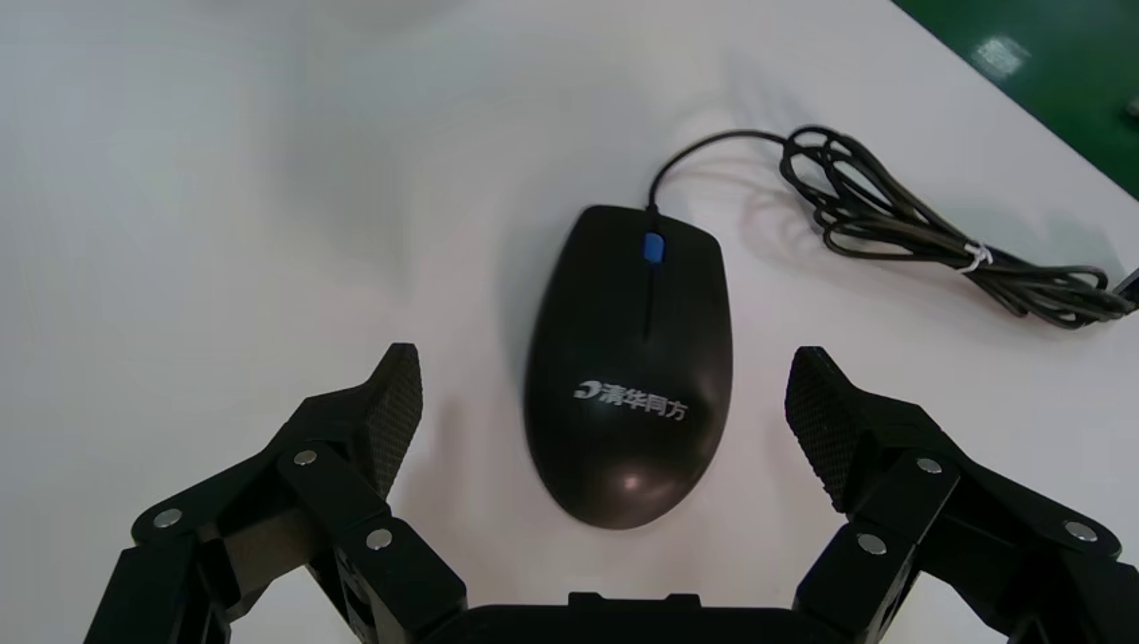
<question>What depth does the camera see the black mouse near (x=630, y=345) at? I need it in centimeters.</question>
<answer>17.7 centimeters</answer>
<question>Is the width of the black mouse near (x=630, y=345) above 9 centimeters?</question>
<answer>No</answer>
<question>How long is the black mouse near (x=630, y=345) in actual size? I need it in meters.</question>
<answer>0.107 meters</answer>
